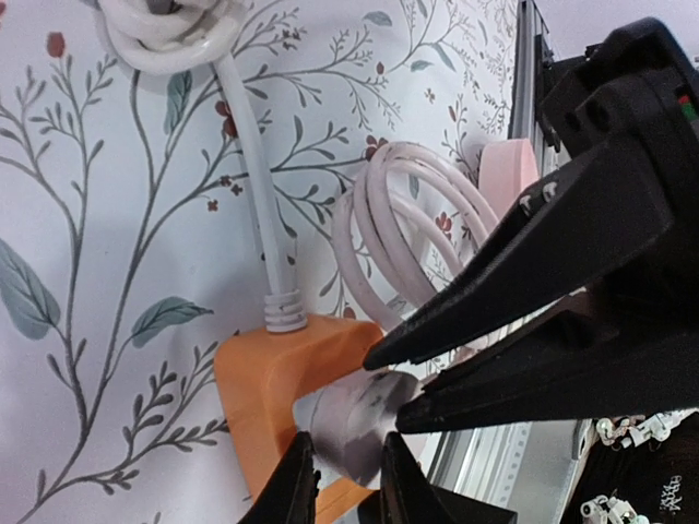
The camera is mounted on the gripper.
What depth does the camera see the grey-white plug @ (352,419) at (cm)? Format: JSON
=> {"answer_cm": 9}
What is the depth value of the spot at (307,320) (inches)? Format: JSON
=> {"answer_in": 5}
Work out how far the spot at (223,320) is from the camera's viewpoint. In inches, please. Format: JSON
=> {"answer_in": 5}
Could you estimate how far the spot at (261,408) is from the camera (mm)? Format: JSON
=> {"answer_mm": 91}
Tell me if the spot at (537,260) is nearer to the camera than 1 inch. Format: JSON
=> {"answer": false}
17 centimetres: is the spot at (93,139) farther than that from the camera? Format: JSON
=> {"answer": false}
